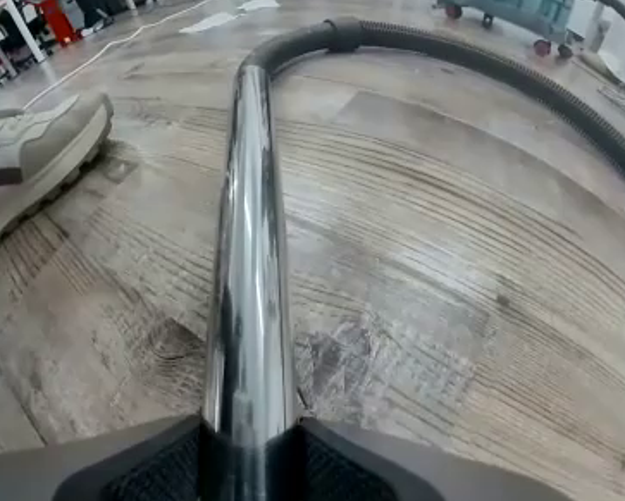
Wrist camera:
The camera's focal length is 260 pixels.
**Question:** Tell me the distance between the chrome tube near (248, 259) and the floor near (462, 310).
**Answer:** Around 11.0 centimetres, point to point.

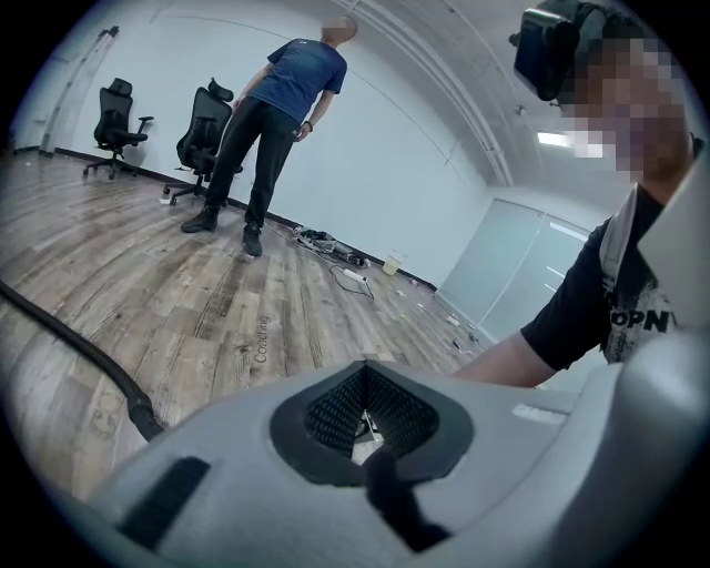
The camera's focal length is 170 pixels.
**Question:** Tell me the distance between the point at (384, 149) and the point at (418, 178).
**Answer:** Around 69.1 centimetres, point to point.

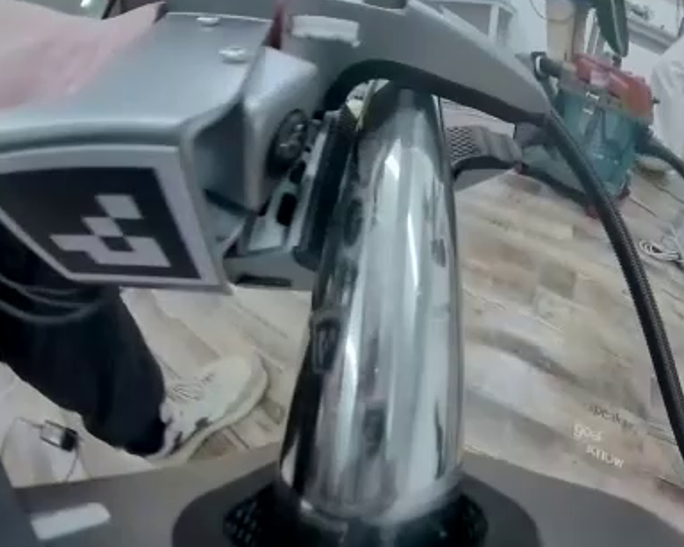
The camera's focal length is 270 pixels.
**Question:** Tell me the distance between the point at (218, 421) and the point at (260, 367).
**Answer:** Around 12.3 centimetres, point to point.

